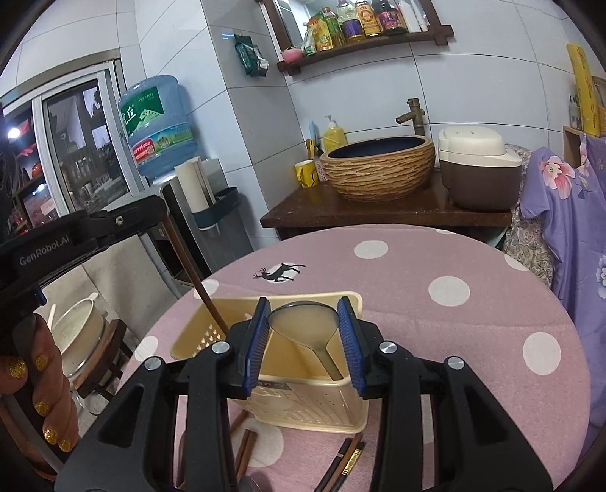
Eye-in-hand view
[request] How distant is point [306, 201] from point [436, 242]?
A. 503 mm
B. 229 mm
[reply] A. 503 mm
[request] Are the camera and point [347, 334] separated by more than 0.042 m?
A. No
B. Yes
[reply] B. Yes
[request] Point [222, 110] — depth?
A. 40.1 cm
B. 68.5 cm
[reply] B. 68.5 cm
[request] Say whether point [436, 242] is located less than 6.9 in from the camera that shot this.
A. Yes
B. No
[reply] B. No
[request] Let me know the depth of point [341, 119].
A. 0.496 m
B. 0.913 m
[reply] B. 0.913 m
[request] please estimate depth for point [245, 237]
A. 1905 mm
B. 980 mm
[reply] B. 980 mm
